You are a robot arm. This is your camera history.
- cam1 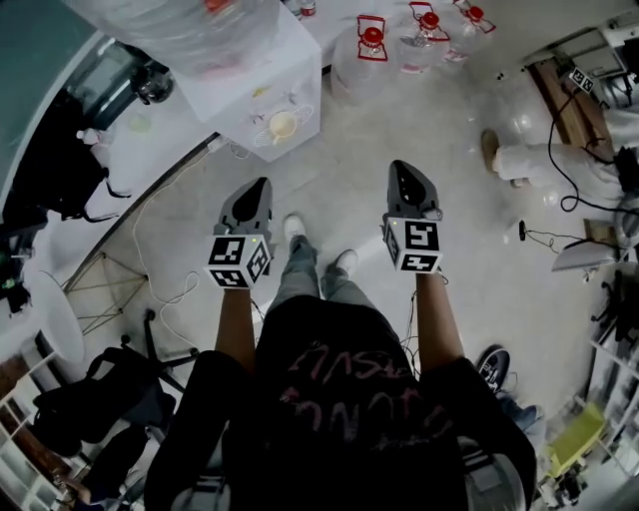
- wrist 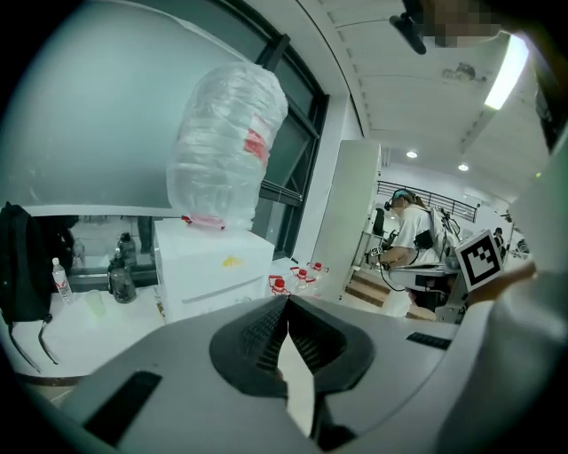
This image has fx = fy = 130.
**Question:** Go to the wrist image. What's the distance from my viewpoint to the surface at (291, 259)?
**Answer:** Approximately 1.62 meters.

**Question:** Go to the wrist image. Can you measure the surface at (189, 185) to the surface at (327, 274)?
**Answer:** Approximately 1.32 meters.

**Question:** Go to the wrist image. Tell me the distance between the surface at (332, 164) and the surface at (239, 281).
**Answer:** Approximately 1.48 meters.

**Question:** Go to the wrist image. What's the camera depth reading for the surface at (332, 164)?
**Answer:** Approximately 1.36 meters.

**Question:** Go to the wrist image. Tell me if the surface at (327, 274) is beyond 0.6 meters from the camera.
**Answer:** Yes.

